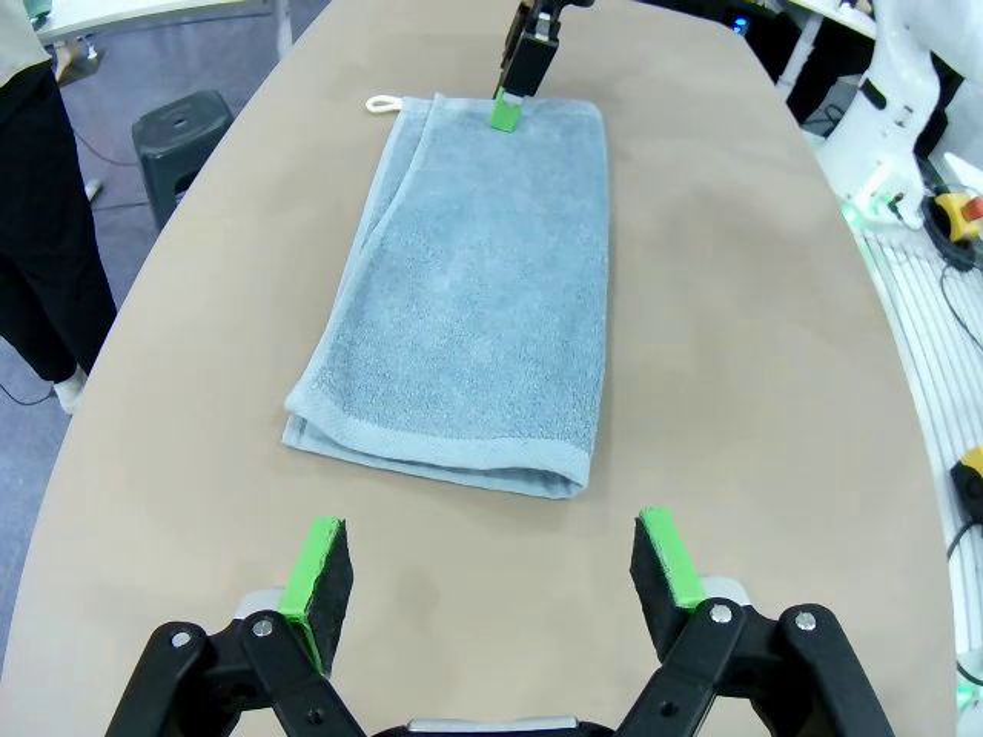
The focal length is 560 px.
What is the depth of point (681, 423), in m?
0.32
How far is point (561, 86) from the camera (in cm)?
51.1
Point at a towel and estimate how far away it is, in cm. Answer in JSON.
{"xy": [463, 292], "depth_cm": 35.5}
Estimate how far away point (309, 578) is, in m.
0.11
